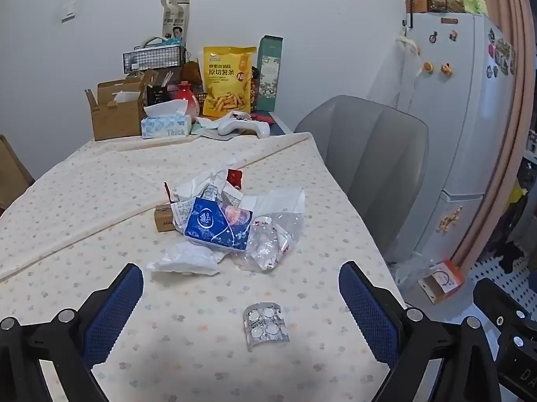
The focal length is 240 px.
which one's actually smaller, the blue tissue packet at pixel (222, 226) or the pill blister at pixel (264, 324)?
pill blister
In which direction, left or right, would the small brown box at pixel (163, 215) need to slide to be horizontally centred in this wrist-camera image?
right
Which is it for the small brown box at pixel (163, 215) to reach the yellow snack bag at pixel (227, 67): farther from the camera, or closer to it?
farther
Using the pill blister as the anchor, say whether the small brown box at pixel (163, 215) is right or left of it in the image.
left
